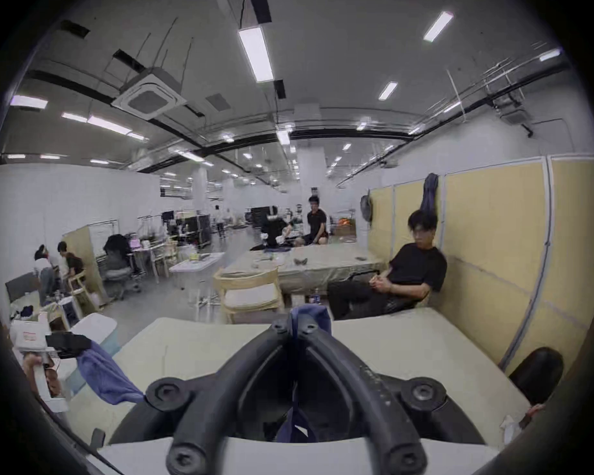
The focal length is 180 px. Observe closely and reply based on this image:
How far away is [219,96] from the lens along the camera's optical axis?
4.52 m

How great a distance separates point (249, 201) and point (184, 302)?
6.16m

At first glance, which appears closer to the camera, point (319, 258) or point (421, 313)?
point (421, 313)

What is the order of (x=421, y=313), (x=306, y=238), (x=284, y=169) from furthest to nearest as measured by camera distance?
1. (x=284, y=169)
2. (x=306, y=238)
3. (x=421, y=313)

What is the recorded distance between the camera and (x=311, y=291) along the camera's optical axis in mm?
2059

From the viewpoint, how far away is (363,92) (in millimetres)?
4828

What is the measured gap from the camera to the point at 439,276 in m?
0.98

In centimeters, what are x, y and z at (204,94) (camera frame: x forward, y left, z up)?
(417.7, 298.9, 459.2)

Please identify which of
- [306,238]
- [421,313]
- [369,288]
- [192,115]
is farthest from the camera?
[192,115]

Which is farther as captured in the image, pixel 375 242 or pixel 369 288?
pixel 375 242

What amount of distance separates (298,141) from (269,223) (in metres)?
4.59

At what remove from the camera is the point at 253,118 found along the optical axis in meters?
5.98

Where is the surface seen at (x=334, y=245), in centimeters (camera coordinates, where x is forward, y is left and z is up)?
(305.2, -63.3, -13.4)

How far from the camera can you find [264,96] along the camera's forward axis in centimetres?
488.1

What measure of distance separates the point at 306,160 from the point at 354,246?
14.884 ft

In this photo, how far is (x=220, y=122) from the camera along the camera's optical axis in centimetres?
606.2

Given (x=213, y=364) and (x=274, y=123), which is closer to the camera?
(x=213, y=364)

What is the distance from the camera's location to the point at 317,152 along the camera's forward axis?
623.6 centimetres

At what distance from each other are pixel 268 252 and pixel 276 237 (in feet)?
1.49

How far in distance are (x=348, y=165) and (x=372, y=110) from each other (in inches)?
108.83

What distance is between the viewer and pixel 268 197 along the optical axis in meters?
7.80

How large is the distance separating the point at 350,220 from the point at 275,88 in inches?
209.36

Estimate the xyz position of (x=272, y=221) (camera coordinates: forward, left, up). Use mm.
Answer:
(3287, 444, 283)
